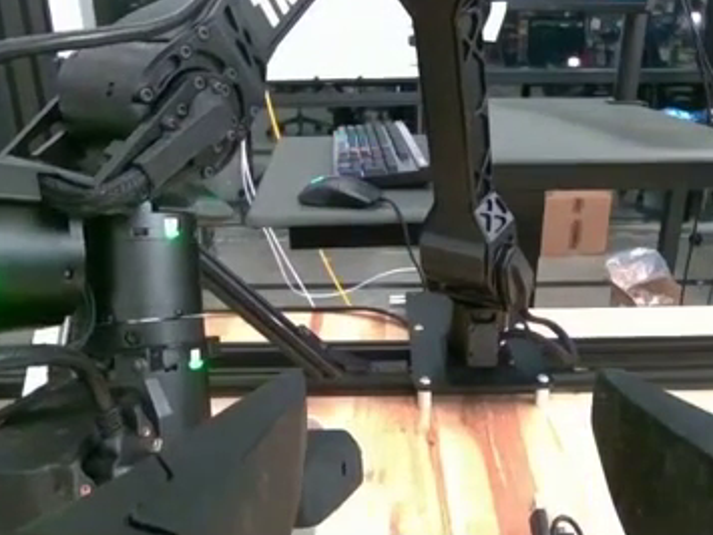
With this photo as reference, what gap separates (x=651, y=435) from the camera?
0.08 metres

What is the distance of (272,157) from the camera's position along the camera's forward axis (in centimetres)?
127.5

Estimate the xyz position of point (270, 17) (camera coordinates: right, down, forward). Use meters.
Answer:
(-0.038, -0.112, 0.294)

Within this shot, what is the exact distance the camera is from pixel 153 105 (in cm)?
26.7

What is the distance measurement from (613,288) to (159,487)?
250.2 cm

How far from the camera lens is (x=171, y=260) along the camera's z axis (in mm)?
261

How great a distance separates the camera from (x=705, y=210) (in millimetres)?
3460

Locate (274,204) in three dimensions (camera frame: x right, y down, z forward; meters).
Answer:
(-0.121, -0.094, 0.980)

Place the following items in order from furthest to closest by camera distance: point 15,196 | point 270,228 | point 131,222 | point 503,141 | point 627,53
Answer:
point 627,53, point 503,141, point 270,228, point 131,222, point 15,196

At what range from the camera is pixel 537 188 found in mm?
933

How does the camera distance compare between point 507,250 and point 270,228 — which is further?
point 270,228

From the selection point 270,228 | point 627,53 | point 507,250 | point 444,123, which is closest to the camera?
point 444,123

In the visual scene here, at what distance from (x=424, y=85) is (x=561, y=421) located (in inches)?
11.86

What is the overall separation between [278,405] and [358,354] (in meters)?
0.55

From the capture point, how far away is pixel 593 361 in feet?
2.03

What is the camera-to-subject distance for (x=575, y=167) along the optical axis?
91.6 centimetres

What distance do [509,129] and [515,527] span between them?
832mm

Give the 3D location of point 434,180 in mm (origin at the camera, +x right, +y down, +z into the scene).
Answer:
(65, -71, 530)

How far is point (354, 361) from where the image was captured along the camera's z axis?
621 millimetres

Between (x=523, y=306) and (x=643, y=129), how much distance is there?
2.199 feet

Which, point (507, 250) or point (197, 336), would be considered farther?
point (507, 250)

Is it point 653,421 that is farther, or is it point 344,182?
point 344,182

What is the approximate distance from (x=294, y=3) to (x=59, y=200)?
143 mm
